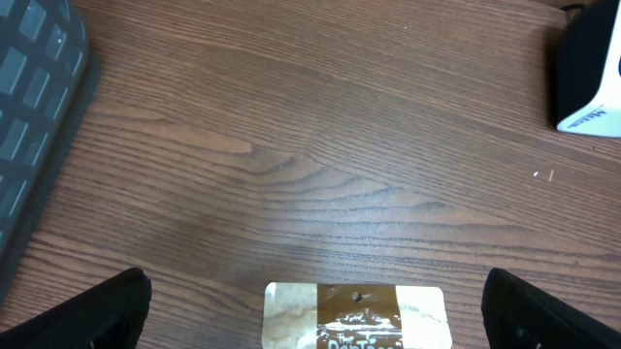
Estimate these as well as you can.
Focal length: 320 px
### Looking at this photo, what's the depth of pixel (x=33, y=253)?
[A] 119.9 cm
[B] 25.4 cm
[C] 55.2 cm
B

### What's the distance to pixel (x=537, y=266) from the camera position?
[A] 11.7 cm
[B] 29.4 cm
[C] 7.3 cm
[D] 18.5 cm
B

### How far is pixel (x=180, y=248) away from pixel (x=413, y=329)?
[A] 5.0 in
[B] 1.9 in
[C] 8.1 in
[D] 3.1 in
C

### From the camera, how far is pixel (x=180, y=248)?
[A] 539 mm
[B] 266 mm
B

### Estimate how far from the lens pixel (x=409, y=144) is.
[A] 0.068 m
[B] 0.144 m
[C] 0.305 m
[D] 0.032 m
C

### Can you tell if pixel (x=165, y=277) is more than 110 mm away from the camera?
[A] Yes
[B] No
A

